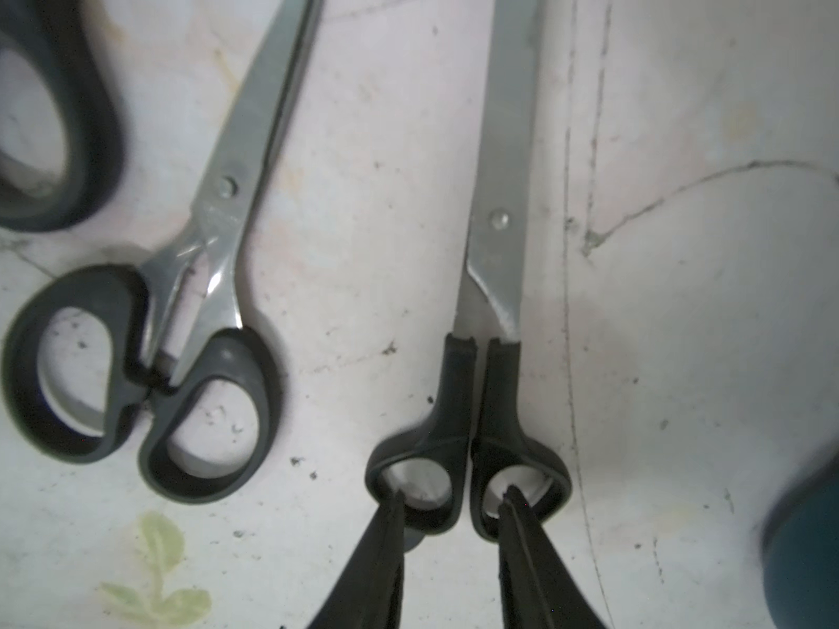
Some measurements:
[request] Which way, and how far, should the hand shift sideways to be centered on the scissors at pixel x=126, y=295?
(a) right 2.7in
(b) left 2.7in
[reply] b
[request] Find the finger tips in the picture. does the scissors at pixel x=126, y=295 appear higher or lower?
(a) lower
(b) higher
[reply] b
